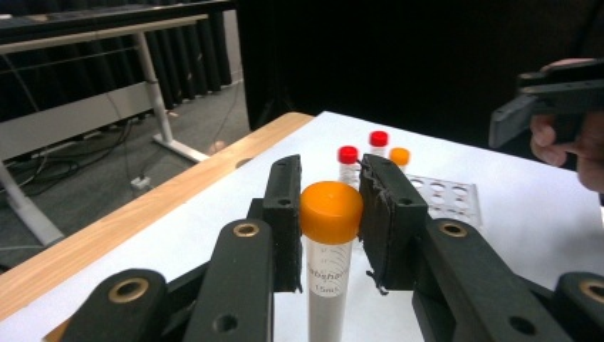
(1) Need depth of the surface at (208, 235) from the camera. (Unit: m) Tell me briefly.
Solution: 0.40 metres or so.
(2) camera to the surface at (398, 225) distance pls
(Unit: m) Tell me briefly.
Solution: Somewhere near 0.07 metres.
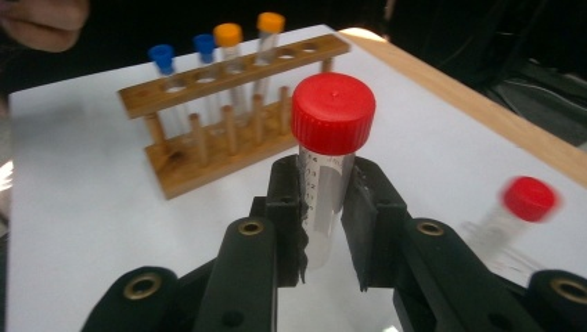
(3) Need depth of the surface at (471, 202) from the camera. (Unit: m) Tell me briefly.
Solution: 0.29 metres or so.
(4) camera to the surface at (392, 53) distance pls
(Unit: m) Tell me briefly.
Solution: Somewhere near 0.55 metres.
